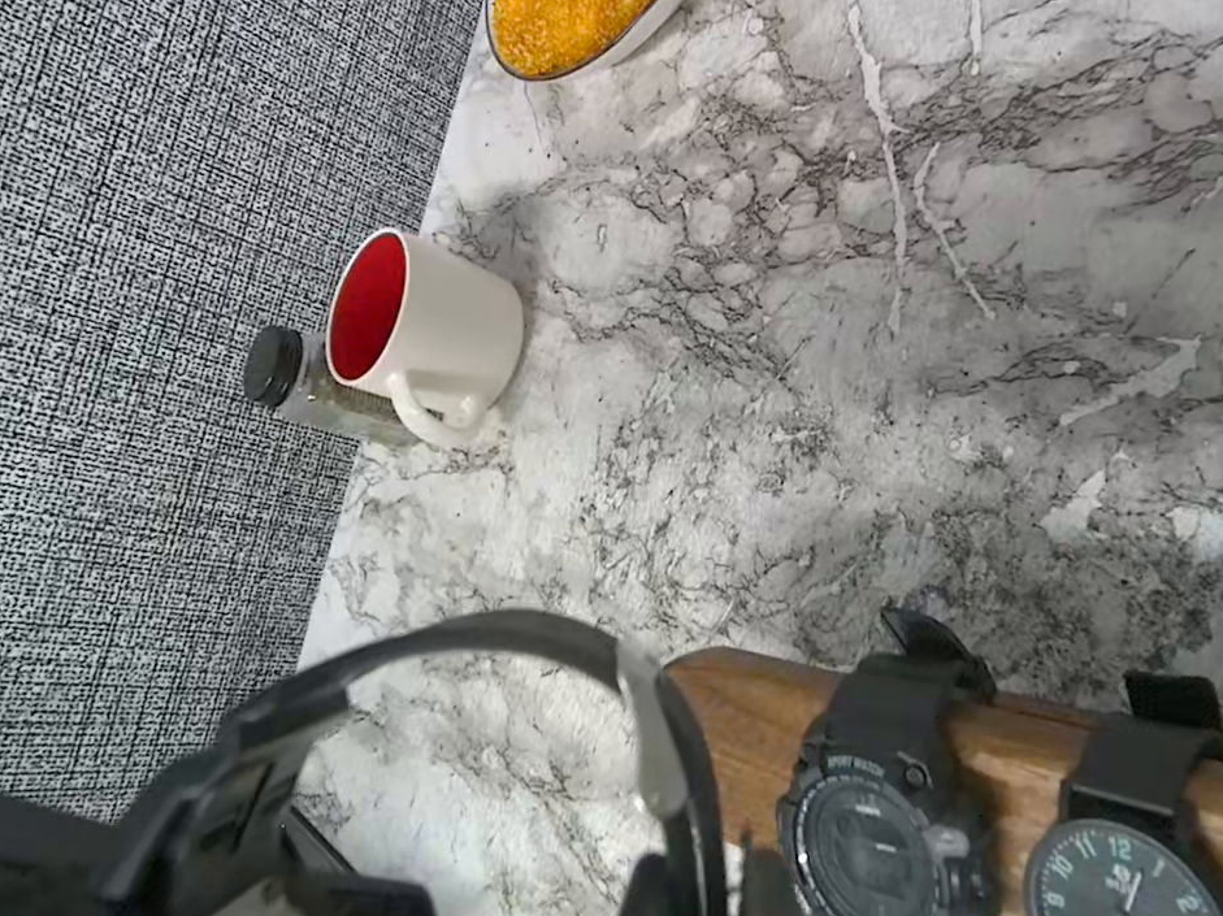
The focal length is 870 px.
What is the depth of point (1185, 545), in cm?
27.0
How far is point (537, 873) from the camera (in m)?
0.414
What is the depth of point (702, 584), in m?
0.393
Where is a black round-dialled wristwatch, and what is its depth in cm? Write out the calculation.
Position in the image: (1128, 898)
Edges: (1026, 872), (1210, 859)
Span in the image = √((1210 - 1026)² + (872 - 859)²) = 184 px
Real span ≈ 3.7 cm
Depth = focal length · real span / span in the image = 870 · 3.7 / 184 = 17.5 cm
